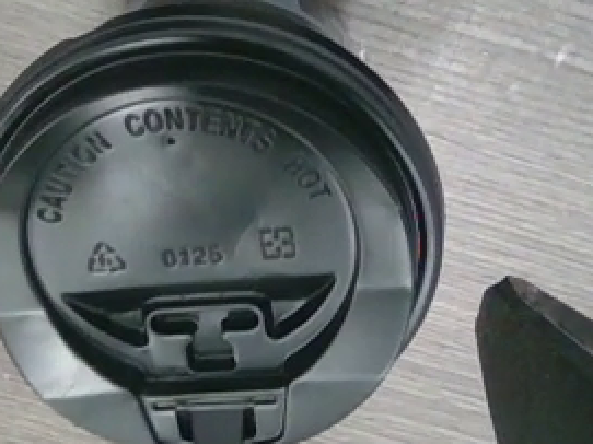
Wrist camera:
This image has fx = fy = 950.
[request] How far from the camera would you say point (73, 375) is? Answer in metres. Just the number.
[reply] 0.177
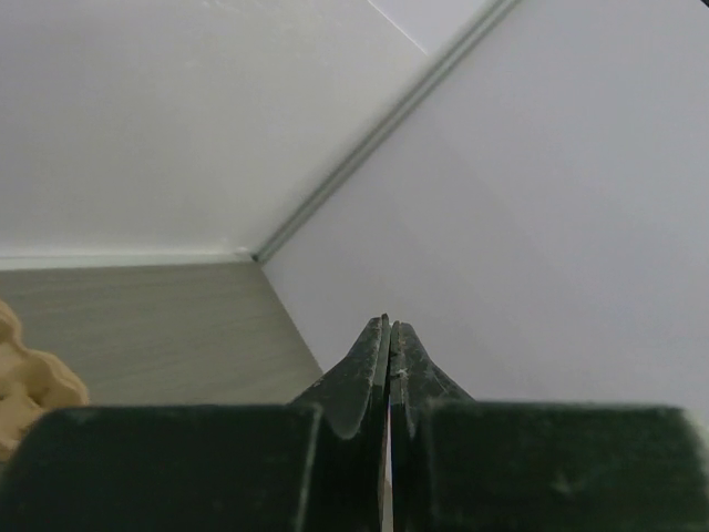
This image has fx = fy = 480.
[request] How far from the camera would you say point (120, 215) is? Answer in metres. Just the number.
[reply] 0.795
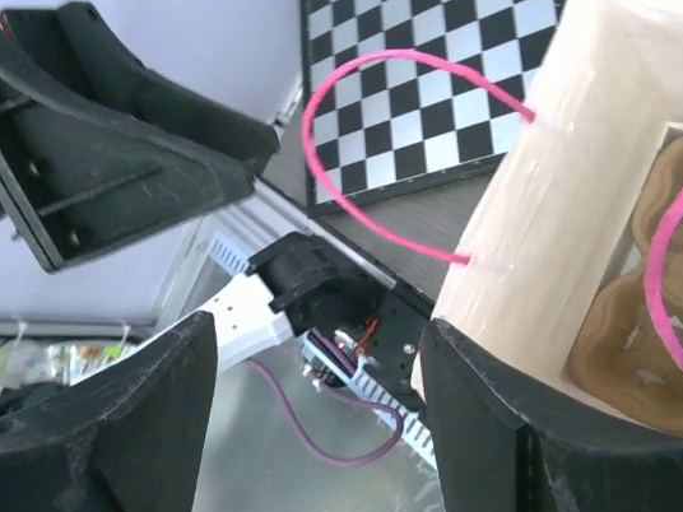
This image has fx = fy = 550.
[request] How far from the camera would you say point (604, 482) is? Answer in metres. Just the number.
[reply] 0.052
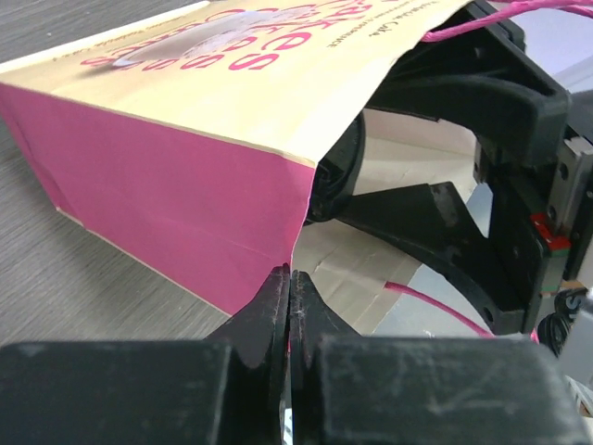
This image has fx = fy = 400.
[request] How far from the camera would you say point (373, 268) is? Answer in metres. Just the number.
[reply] 0.232
